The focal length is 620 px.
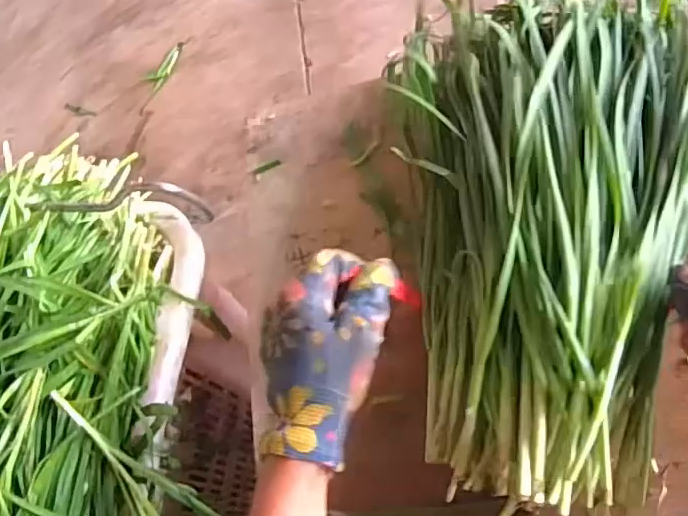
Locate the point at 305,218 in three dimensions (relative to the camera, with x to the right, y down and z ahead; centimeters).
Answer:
(-3.2, -3.3, 51.6)

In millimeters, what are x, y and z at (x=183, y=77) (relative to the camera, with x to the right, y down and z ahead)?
(-323, -354, 1158)

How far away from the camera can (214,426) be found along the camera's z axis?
0.596m

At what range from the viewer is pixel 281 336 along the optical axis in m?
0.339

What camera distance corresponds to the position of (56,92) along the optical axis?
128.9cm

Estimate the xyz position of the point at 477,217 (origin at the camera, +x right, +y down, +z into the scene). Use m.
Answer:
(0.088, -0.027, 0.398)

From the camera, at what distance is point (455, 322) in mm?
393

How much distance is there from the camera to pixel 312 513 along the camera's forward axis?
1.011 feet

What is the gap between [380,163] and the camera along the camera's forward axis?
1.689 feet

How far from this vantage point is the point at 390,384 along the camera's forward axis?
446 millimetres

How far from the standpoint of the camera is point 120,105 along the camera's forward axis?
46.45 inches

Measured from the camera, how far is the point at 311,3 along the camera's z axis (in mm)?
1175
